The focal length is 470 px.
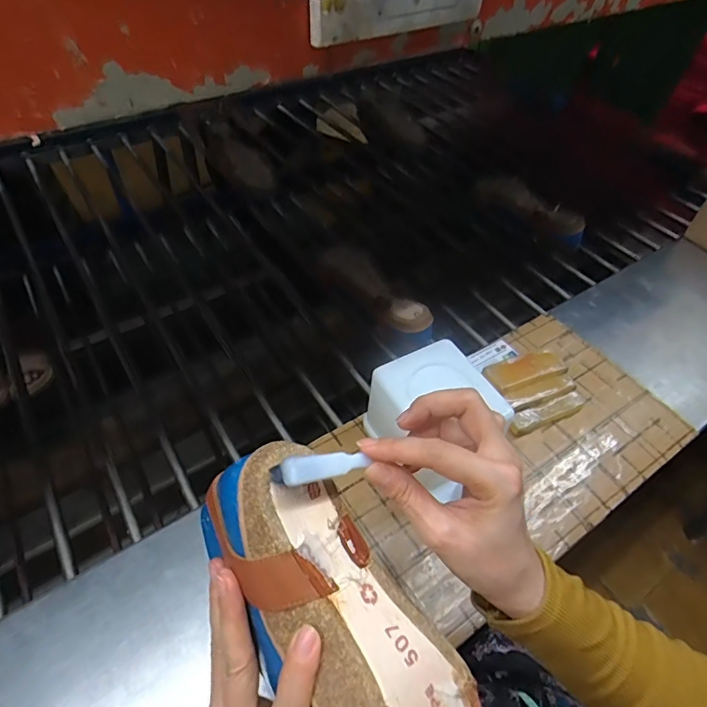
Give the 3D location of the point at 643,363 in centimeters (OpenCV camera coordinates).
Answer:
(38.2, 1.3, 61.9)

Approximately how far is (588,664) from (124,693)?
34.7 cm

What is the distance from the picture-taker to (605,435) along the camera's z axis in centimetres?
53.9

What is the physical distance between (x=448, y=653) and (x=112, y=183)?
109.2cm

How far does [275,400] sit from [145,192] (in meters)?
0.486

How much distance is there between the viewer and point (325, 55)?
266 mm

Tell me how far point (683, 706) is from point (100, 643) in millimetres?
428

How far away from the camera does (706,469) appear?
4.301 ft

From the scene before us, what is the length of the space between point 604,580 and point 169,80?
140.3cm

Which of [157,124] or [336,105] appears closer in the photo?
[157,124]

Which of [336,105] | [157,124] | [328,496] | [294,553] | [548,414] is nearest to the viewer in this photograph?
[294,553]

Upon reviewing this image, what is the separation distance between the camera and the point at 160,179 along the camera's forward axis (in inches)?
36.86

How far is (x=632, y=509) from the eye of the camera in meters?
1.263

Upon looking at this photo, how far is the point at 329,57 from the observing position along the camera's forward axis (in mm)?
269

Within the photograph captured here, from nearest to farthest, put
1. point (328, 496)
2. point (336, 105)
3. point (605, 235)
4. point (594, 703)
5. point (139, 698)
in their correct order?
point (328, 496) → point (594, 703) → point (139, 698) → point (605, 235) → point (336, 105)

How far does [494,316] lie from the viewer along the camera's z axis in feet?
2.386

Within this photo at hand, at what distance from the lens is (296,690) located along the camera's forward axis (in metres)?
0.210

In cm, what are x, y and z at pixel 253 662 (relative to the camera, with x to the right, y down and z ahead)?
(-5.1, 15.9, 24.1)

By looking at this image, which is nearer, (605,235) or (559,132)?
(605,235)

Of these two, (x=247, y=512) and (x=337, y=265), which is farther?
(x=337, y=265)

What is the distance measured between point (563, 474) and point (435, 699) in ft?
1.101

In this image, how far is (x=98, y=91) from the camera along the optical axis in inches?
8.49

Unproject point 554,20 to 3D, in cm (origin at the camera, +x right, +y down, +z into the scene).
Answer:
(14.7, -24.5, 34.4)
